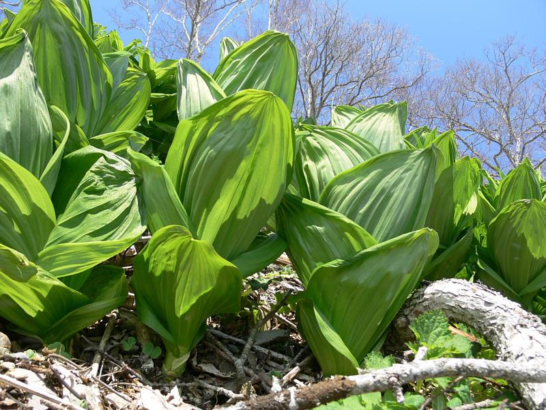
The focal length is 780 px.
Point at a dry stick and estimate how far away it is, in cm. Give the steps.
Position in the image: (253, 337)
Edge pixels: (237, 383), (289, 289)
Span in pixels = sqrt((289 - 237)^2 + (383 - 289)^2) = 107 px
True span: about 17.6 cm
Depth = focal length * true span / span in pixels = 780 * 17.6 / 107 = 128.3 cm
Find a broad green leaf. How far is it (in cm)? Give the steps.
Position in the image: (233, 167)
Edge pixels: (214, 247), (252, 90)
Span in pixels = sqrt((252 - 214)^2 + (247 - 90)^2) = 162 px
True span: about 24.2 cm
Depth = focal length * true span / span in pixels = 780 * 24.2 / 162 = 116.5 cm
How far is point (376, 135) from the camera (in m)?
1.37
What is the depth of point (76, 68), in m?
1.32
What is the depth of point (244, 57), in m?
1.32
